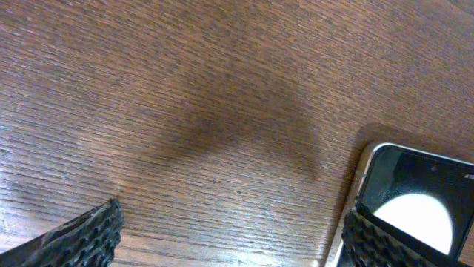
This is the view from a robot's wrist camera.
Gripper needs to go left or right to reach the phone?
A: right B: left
A
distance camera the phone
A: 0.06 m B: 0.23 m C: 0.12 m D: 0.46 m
C
